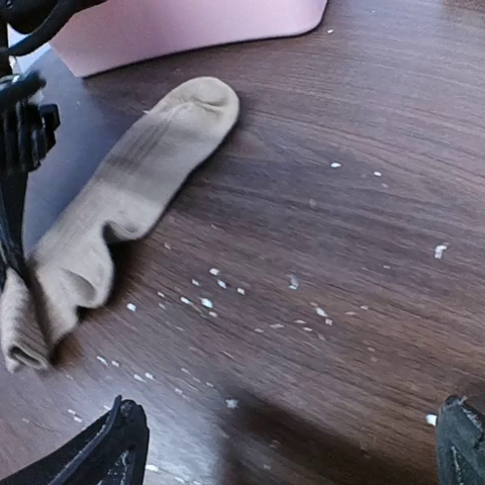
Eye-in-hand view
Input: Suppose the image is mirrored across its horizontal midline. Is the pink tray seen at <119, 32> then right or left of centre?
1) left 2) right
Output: 1
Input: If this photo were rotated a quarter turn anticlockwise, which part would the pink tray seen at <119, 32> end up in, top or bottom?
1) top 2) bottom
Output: 2
